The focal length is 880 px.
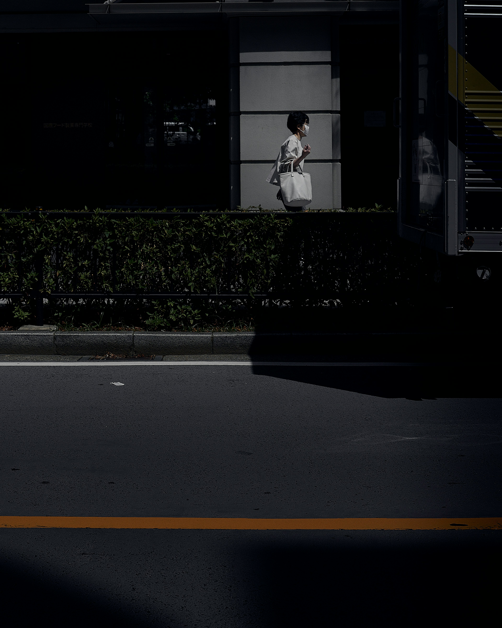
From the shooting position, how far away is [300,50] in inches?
564

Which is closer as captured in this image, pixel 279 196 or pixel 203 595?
pixel 203 595

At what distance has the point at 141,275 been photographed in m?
8.70

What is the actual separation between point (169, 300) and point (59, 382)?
1.83 metres

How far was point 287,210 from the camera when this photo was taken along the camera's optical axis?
1120 cm

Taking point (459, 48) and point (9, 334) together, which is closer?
point (459, 48)

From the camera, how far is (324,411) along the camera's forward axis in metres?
6.32

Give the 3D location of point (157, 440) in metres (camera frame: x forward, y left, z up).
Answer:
(5.61, 0.60, -0.81)

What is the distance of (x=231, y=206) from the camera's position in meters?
14.9

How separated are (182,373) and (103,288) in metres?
1.71

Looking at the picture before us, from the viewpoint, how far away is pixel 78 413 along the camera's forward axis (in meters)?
6.21

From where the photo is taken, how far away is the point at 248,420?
6090 millimetres

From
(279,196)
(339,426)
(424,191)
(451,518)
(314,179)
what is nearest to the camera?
(451,518)

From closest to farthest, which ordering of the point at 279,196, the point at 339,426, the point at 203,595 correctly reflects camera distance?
the point at 203,595, the point at 339,426, the point at 279,196

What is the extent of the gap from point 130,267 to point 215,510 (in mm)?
4608

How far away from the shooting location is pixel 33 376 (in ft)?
24.1

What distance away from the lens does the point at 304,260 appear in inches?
342

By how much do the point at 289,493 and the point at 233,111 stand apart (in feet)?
35.7

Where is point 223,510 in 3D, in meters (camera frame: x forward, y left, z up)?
(4.44, 0.14, -0.99)

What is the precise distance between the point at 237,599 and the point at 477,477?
76.7 inches

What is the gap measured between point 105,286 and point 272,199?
6308 millimetres

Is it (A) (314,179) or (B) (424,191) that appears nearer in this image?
(B) (424,191)

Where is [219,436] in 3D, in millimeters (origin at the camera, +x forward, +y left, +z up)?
(5695, 207, -794)
